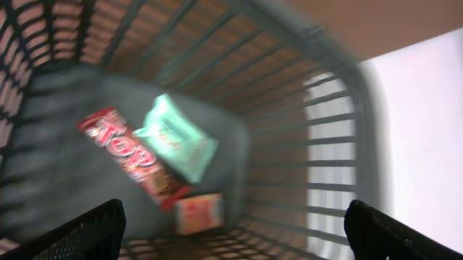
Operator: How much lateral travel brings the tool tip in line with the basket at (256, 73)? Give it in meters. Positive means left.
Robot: -0.032
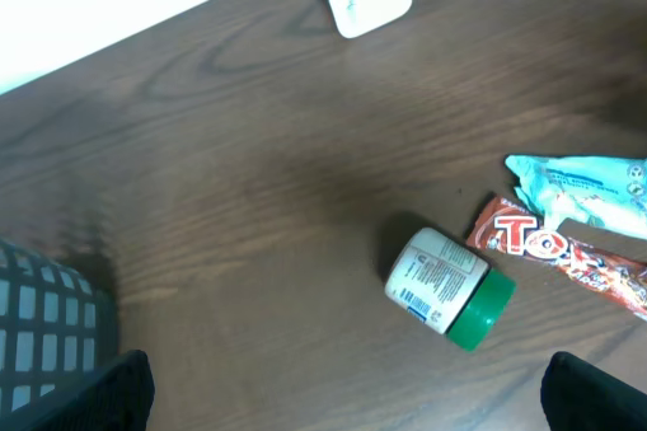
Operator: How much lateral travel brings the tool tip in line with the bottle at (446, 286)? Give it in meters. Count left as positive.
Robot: -0.074
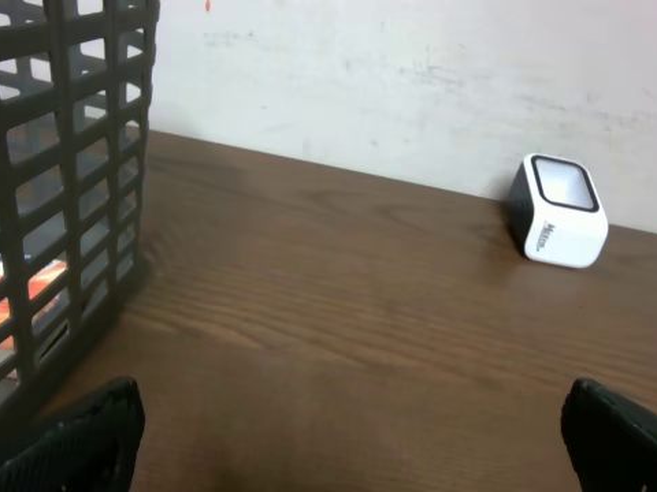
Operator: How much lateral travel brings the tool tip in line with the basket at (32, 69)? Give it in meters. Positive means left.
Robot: 0.214
